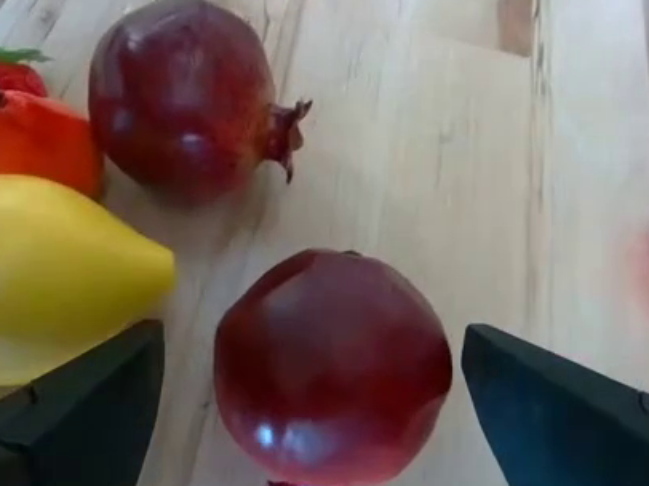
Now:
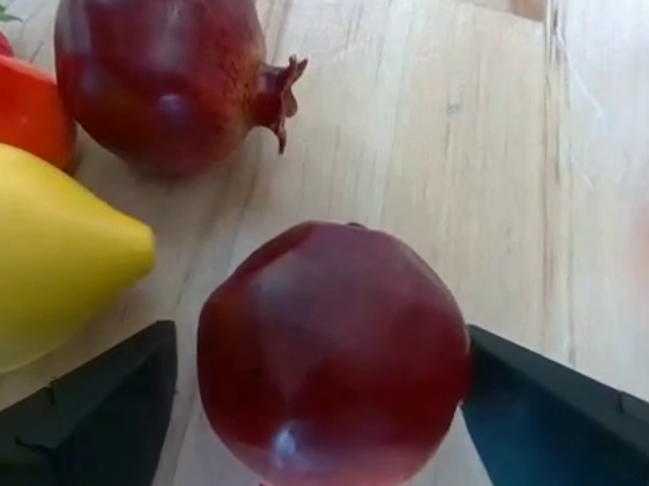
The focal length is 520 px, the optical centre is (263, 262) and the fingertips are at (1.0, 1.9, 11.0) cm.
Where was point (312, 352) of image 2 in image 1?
[313, 366]
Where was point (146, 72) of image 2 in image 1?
[169, 116]
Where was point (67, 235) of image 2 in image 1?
[100, 260]
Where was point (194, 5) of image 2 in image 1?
[212, 59]
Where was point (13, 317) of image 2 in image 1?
[51, 330]
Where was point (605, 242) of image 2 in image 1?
[583, 262]
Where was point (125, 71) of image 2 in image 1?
[151, 114]
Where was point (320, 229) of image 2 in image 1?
[321, 257]
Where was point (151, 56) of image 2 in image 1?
[174, 103]
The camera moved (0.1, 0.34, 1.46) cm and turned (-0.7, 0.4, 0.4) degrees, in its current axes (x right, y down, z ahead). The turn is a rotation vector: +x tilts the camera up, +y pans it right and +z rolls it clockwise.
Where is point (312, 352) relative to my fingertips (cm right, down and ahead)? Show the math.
Same point in image 1: (313, 366)
Lens distortion: small
With the camera's turn undone = (313, 366) rotated by (0.7, -0.4, -0.4) degrees = (310, 359)
Parallax in y = 359 - 352 = 7 px, too small to triangulate
Depth by eye ≈ 8.0 cm
Right of the camera = (x - centre x) × depth / focal length = (312 - 263) × 8.0 / 520 = 0.8 cm
Down from the camera = (y - centre y) × depth / focal length = (352 - 262) × 8.0 / 520 = 1.4 cm
Offset = (right, down, depth) - fingertips = (0.8, 1.4, 8.0) - (1.0, 1.9, 11.0) = (-0.2, -0.5, -3.0) cm
Between the fingers? maybe
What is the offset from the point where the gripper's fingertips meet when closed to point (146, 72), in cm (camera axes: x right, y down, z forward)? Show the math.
Same point in image 1: (169, 116)
Lens distortion: small
With the camera's turn undone = (169, 116) rotated by (0.7, -0.4, -0.4) degrees = (164, 110)
Parallax in y = 110 - 72 = 38 px
Pixels from centre = 110 - 262 = -152 px
Depth = (focal length × move down - pixels from centre × move ahead) / parallax = (520 × 0.34 - (-152) × 1.46) / 38 = (176.8 - (-221.92)) / 38 = 398.72 / 38 = 10.5 cm
Right of the camera = (x - centre x) × depth / focal length = (146 - 263) × 10.5 / 520 = -2.4 cm
Down from the camera = (y - centre y) × depth / focal length = (72 - 262) × 10.5 / 520 = -3.8 cm
Offset = (right, down, depth) - fingertips = (-2.4, -3.8, 10.5) - (1.0, 1.9, 11.0) = (-3.4, -5.7, -0.5) cm
Between the fingers? no
